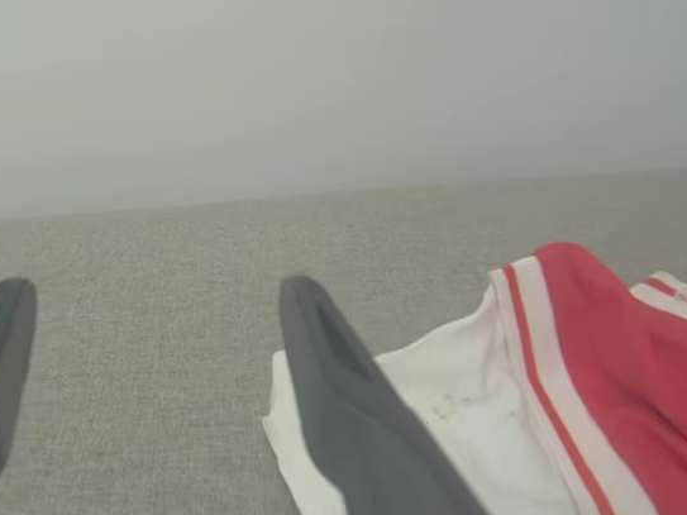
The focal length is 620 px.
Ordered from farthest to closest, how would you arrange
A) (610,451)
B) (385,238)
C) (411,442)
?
(385,238) → (610,451) → (411,442)

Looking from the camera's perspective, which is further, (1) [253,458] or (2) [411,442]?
(1) [253,458]

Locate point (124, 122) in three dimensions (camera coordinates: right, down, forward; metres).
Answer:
(-0.199, -0.125, 0.539)

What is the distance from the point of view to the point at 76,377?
0.852 feet

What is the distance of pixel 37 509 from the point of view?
8.04 inches

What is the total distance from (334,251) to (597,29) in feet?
1.13

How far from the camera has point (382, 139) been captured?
0.58 metres

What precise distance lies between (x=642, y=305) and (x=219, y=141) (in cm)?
40.1

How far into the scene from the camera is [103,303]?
0.31m

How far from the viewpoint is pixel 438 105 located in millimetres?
575

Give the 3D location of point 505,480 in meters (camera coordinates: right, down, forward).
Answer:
(0.052, 0.075, 0.227)

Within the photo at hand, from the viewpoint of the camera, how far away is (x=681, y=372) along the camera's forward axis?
22.3 centimetres

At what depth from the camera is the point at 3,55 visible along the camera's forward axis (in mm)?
490

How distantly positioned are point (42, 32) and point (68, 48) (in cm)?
2.6

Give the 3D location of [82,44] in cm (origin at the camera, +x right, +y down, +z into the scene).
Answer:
(-22.3, -18.6, 49.8)

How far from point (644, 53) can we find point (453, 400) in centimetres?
44.3

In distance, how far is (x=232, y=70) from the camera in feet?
1.74

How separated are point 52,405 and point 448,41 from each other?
440mm

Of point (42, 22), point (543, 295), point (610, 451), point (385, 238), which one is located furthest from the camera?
point (42, 22)

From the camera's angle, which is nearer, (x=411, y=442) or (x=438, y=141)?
(x=411, y=442)

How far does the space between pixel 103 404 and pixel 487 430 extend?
0.15 m

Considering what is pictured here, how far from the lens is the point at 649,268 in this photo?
1.105 feet
